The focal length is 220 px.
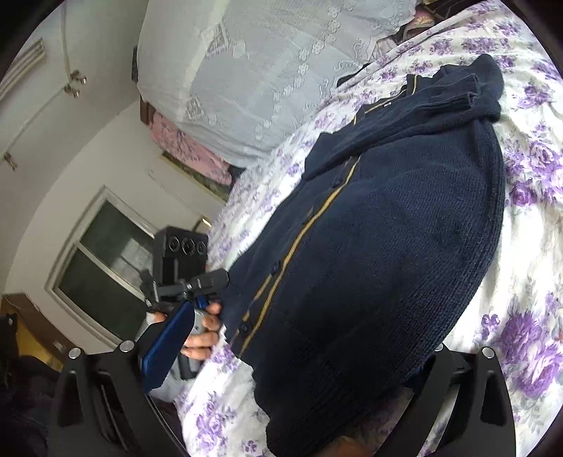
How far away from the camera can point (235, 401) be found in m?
0.145

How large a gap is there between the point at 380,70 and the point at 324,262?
49.0 centimetres

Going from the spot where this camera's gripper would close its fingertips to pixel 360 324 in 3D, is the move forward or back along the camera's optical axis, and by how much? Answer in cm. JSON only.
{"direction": "back", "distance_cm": 2.8}

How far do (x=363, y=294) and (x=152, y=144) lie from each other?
2267 mm

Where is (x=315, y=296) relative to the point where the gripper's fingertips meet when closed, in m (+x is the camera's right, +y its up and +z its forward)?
(0.021, -0.003, 0.013)

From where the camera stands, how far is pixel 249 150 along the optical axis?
1.148 meters

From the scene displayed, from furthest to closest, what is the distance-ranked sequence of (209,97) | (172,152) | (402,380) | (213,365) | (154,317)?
(172,152)
(209,97)
(154,317)
(213,365)
(402,380)

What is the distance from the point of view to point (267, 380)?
124 millimetres

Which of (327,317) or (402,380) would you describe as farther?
(327,317)

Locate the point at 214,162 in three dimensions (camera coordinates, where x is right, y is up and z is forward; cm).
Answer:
(-55.5, 61.2, 161.1)

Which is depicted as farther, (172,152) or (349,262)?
(172,152)

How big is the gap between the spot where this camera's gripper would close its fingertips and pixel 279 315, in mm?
39

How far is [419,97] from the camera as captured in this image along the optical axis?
0.576 feet

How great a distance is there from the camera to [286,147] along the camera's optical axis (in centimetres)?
73.9

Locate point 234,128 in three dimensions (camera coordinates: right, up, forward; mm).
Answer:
(-254, 578, 1014)

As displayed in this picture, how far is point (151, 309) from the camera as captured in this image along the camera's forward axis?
9.53 inches

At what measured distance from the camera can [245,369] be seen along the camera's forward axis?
0.560 ft

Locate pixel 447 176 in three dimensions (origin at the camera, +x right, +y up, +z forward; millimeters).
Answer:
(106, 41, 107)

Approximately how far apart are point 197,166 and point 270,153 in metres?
0.946

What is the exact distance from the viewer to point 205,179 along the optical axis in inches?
75.73

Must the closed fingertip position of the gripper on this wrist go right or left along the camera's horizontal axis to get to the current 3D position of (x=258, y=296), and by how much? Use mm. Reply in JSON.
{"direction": "left", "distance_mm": 26}

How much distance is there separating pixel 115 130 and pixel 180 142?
86.8cm

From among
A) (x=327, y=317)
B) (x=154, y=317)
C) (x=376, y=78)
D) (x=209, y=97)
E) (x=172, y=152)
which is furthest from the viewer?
(x=172, y=152)

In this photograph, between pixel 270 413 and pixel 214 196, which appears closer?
pixel 270 413

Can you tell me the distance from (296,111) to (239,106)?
0.289 m

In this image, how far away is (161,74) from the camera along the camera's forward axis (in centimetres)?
82.4

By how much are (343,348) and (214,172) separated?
1.820m
